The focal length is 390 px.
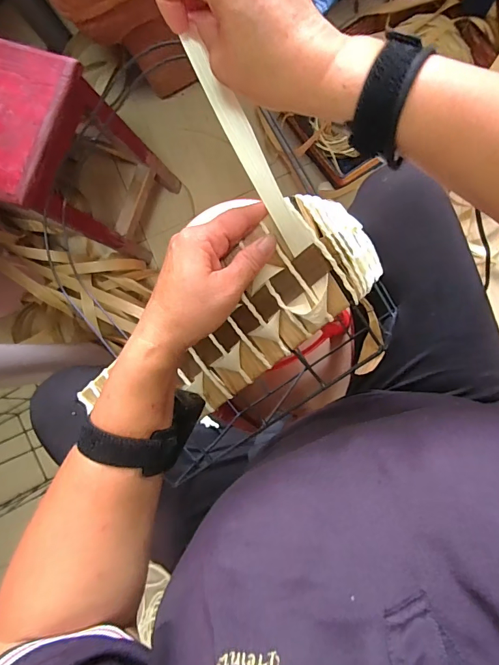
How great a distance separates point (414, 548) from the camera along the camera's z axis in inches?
8.40

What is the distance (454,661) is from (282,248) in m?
0.263

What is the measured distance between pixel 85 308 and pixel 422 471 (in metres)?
0.766

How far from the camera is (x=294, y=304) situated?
33.3 cm

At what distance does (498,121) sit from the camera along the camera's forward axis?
7.53 inches

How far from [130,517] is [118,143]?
0.682 metres

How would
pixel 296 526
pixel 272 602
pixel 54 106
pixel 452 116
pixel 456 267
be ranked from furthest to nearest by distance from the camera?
1. pixel 54 106
2. pixel 456 267
3. pixel 296 526
4. pixel 272 602
5. pixel 452 116

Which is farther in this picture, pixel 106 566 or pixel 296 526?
pixel 106 566

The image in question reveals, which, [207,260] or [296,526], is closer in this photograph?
[296,526]

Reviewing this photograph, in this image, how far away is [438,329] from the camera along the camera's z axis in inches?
17.94

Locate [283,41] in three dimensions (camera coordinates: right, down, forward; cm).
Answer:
(1.9, -16.3, 20.9)

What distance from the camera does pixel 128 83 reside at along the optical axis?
1.004m

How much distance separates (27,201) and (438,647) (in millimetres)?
653

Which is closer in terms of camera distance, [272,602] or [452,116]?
[452,116]

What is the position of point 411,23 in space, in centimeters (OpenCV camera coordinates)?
(32.3, -61.8, 73.5)

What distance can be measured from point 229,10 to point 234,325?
0.742ft

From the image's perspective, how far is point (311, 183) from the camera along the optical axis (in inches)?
36.19

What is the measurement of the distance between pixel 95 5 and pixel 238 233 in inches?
21.50

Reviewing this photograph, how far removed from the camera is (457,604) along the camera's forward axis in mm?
190

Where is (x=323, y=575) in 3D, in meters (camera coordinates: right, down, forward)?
(0.040, 0.131, 0.221)

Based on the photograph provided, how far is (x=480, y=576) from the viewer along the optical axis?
181 millimetres

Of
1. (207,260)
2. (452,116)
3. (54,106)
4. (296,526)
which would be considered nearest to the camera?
(452,116)

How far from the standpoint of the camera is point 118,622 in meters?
0.302
